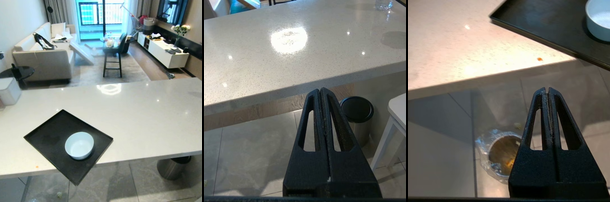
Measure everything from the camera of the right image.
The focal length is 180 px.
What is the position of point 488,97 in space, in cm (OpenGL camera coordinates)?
(-14.2, 2.6, -131.1)

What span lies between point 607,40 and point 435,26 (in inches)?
16.58

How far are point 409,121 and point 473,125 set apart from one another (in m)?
0.664

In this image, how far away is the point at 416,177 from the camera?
1.805 ft

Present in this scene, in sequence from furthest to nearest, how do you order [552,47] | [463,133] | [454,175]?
[463,133]
[454,175]
[552,47]

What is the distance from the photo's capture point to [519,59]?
406mm

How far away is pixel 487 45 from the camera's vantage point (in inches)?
17.25

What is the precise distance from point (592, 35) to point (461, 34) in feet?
1.030

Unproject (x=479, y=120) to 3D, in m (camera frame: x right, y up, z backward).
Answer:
(-0.189, -0.128, -1.238)

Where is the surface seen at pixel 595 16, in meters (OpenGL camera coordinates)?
(0.206, 0.202, -0.413)

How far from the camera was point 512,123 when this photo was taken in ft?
3.948

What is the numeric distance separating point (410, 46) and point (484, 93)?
0.862 m

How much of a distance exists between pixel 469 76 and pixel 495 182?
2.814ft

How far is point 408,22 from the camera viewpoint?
51.3 cm

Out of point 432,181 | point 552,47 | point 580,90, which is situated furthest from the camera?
point 580,90

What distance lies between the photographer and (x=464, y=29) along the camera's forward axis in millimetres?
472

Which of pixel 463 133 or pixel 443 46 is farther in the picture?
pixel 463 133

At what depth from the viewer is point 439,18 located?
50.5 cm

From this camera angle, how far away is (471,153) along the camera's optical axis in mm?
1033

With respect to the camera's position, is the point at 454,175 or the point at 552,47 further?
the point at 454,175

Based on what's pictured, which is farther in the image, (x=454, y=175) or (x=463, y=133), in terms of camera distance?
(x=463, y=133)

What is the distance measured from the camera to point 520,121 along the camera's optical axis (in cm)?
120.4
